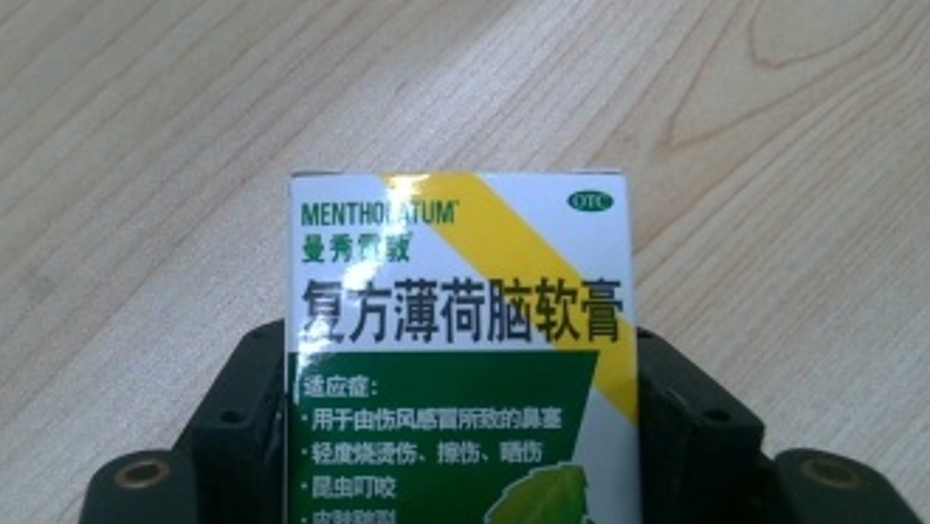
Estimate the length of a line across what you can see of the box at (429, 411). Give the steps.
Physical size ≈ 4.5 cm
Edge pixels: (288, 411), (635, 411)
Size in pixels = 635 − 288 = 347 px
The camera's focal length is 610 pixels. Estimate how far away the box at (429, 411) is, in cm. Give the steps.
Distance from the camera = focal length × physical size ÷ size in pixels = 610 × 4.5 ÷ 347 = 7.9 cm
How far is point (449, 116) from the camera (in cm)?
13.0
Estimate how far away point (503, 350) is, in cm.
7.9
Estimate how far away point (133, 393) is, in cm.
12.3
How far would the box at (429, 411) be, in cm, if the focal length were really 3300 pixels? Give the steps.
Distance from the camera = focal length × physical size ÷ size in pixels = 3300 × 4.5 ÷ 347 = 42.8 cm
